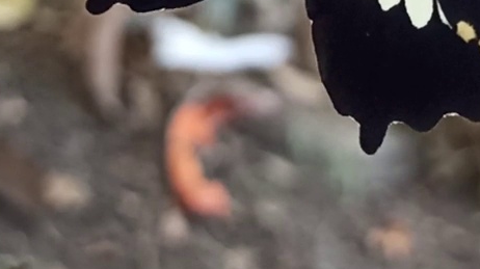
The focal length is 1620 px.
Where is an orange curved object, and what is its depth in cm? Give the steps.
Position in the image: (187, 153)
Edge pixels: (195, 214), (200, 100)
Size in the image = sqrt((200 - 195)^2 + (214 - 100)^2) = 114 px
Real size: about 3.2 cm
Depth = focal length * real size / size in the image = 1620 * 3.2 / 114 = 45.5 cm
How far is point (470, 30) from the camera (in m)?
0.261
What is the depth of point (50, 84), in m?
0.472
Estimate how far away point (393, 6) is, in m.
0.262
